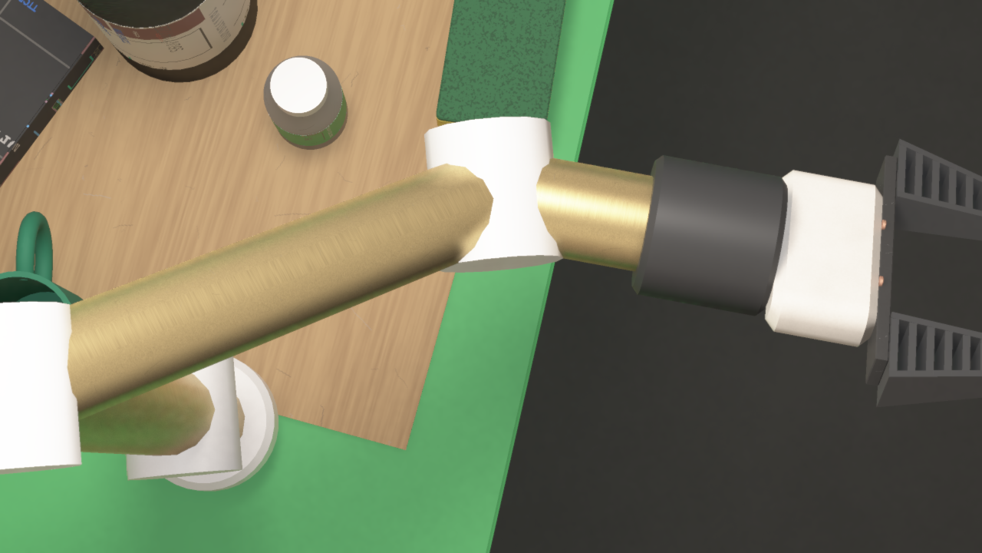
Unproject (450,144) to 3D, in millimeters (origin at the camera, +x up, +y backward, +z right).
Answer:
(60, -1083, -18)

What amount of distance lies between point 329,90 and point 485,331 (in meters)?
0.168

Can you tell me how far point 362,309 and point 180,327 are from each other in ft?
1.299

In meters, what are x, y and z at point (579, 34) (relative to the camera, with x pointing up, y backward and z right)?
(0.138, -1.380, 0.051)

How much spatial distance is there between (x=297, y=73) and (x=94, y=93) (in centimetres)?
15.1

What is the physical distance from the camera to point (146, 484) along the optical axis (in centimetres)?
135.4

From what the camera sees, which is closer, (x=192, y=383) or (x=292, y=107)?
(x=192, y=383)

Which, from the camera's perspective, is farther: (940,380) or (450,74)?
(450,74)

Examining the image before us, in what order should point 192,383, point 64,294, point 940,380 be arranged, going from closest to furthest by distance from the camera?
point 940,380 → point 192,383 → point 64,294

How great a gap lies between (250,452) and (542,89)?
0.842 feet

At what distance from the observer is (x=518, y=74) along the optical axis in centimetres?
133.6

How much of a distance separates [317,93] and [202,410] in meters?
0.203

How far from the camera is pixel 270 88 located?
1302 millimetres

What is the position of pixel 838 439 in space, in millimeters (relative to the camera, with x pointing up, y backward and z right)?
(-144, -2131, 308)

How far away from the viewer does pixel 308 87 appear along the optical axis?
128.4cm

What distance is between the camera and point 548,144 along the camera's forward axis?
1.097 meters

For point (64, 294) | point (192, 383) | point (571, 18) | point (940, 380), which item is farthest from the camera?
point (571, 18)

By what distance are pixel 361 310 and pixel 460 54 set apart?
15.5cm

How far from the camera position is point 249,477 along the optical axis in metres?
1.341

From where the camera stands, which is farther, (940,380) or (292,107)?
(292,107)

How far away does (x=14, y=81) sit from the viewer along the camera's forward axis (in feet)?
4.400

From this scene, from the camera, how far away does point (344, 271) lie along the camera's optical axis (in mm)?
1022

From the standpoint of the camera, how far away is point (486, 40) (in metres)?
1.338
